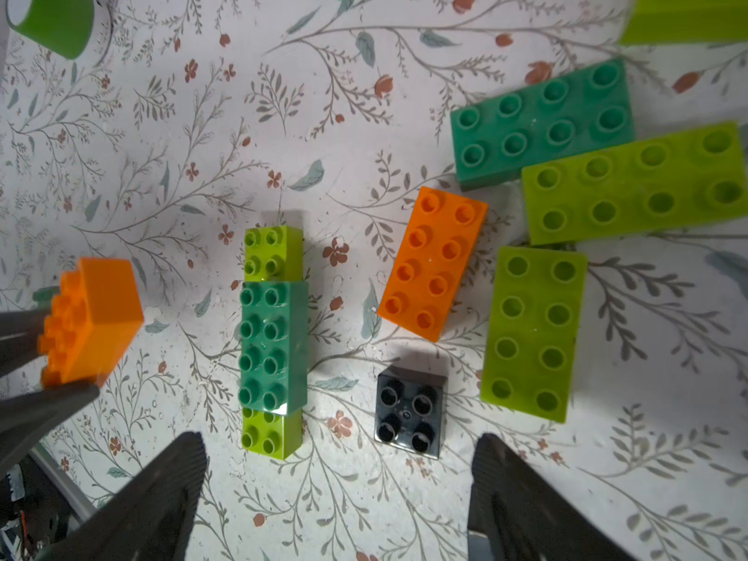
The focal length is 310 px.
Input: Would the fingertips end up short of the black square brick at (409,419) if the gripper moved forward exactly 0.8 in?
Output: Yes
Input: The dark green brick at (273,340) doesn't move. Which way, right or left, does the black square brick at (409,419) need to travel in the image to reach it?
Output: Left
